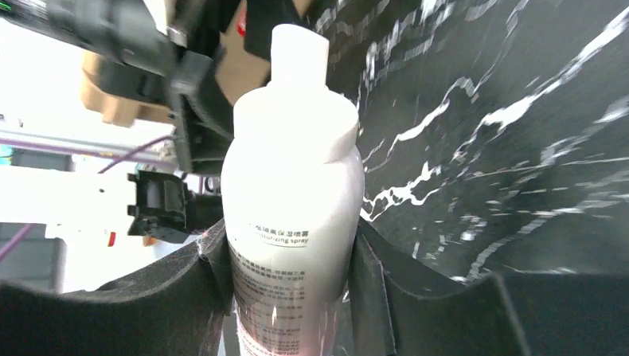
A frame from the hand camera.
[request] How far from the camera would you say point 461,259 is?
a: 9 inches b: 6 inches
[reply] a
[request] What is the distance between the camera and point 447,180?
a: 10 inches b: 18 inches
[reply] a
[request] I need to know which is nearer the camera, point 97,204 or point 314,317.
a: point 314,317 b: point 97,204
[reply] a
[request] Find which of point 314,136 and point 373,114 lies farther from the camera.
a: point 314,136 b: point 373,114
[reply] b
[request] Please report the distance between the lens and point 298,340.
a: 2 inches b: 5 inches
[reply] b
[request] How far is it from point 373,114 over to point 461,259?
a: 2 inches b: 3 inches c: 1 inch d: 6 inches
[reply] d
